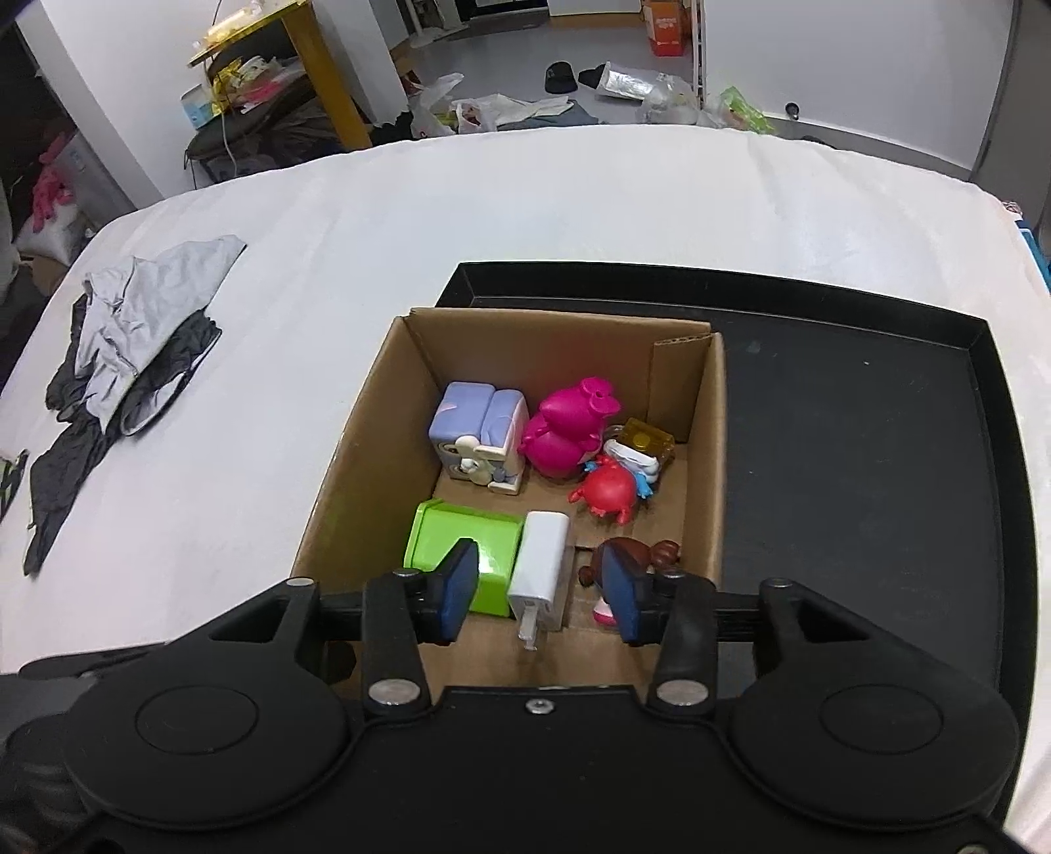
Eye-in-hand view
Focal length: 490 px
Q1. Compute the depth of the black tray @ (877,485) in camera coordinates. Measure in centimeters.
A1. 23.8 centimeters.

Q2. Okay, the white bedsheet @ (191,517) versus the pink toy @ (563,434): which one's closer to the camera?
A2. The pink toy.

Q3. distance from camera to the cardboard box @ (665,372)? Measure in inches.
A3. 8.9 inches.

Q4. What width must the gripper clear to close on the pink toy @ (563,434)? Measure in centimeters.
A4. 3.7 centimeters.

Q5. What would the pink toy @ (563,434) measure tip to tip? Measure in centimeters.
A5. 5.6 centimeters.

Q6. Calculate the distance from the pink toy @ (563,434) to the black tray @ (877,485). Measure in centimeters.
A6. 18.9 centimeters.

